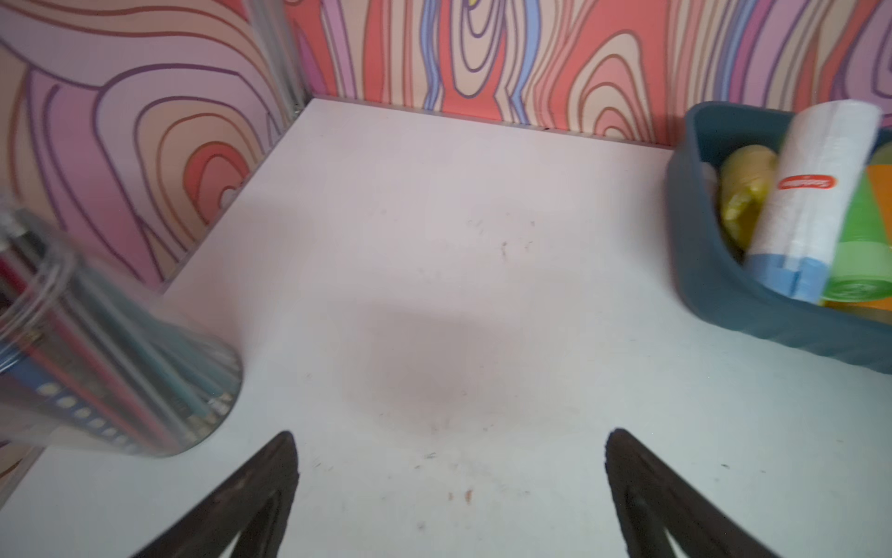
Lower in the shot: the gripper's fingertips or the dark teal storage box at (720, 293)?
The gripper's fingertips.
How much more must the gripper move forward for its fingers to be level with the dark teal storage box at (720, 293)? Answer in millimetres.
148 millimetres.
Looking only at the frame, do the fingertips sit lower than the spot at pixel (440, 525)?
No.
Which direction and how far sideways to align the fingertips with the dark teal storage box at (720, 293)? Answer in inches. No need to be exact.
Right by 8 inches.
